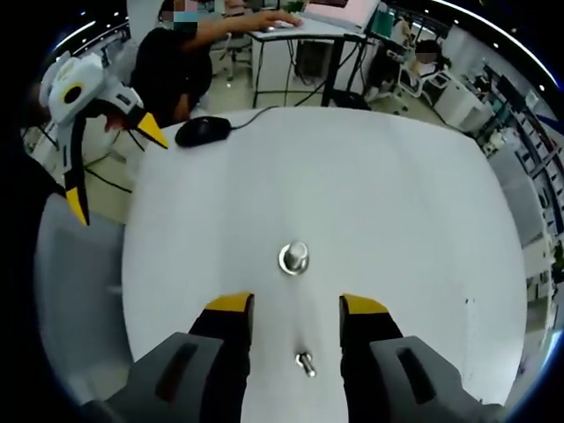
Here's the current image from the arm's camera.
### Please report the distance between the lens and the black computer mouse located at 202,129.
Approx. 0.283 metres.

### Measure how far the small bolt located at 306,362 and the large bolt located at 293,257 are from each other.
Approx. 0.122 metres.

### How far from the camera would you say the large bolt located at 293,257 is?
Approx. 0.182 metres.

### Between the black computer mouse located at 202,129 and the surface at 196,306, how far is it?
Approx. 0.283 metres.

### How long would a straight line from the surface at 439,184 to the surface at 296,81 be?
Approx. 1.952 metres.

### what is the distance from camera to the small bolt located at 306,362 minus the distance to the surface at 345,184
Approx. -0.125 metres.

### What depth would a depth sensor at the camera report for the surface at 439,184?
Approx. 0.309 metres.

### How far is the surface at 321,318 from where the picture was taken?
Approx. 0.201 metres.

